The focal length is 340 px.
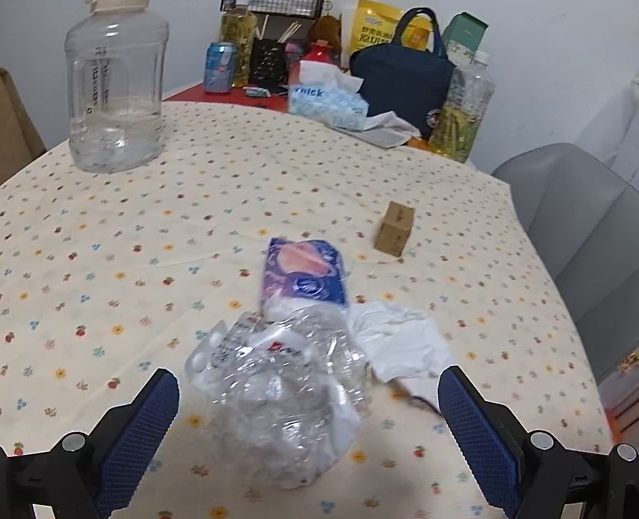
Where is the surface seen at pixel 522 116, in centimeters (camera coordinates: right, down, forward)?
(67.4, -47.9, 91.7)

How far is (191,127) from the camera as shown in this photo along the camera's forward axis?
1.529ft

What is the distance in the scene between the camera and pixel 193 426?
6.04 inches

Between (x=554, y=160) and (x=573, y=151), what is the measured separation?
6.4 cm

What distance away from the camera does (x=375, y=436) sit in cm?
17.3

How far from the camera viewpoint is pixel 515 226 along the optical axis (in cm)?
46.7

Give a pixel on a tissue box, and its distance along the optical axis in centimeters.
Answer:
(329, 102), 55.6 centimeters

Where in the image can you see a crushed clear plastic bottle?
(278, 387)

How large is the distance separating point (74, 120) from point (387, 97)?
569 millimetres

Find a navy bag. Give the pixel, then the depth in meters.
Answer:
(403, 70), 0.607 meters

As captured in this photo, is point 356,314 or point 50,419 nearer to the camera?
point 50,419

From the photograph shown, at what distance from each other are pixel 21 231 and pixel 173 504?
0.888 feet

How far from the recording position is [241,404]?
0.150 meters

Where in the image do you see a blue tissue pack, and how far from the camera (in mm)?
(304, 276), 230 mm

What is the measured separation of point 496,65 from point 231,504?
117.1 centimetres

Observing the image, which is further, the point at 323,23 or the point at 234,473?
the point at 323,23

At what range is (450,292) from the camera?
0.955ft

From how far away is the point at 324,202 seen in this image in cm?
35.8

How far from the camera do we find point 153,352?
7.10 inches

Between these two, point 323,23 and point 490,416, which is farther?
point 323,23

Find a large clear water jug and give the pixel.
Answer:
(114,83)

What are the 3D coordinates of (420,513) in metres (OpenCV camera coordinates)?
(0.056, 0.133, 0.139)

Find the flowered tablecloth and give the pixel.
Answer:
[28, 310]
